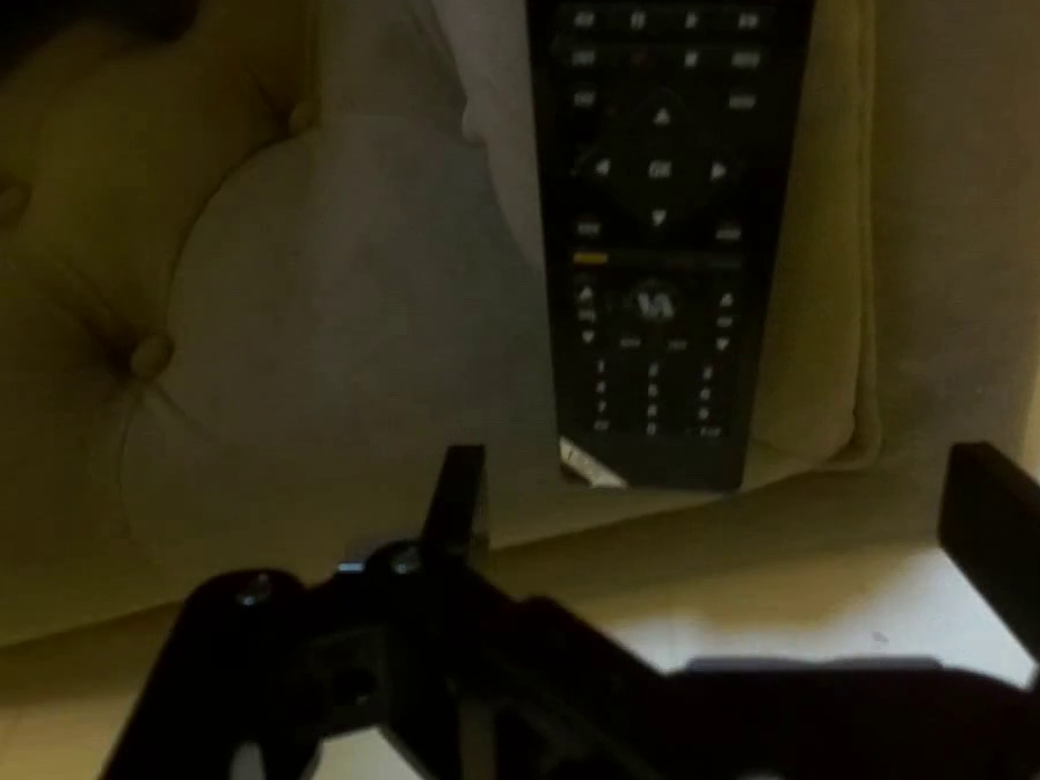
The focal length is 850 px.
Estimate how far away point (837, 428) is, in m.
0.296
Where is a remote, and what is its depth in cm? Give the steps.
Position in the image: (666, 223)
Edges: (542, 219), (783, 219)
Span in pixels = 783 - 542 = 241 px
Real span ≈ 5.4 cm
Distance = focal length × real span / span in pixels = 850 × 5.4 / 241 = 19.0 cm
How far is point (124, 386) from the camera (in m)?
0.327
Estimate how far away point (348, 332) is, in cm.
27.8
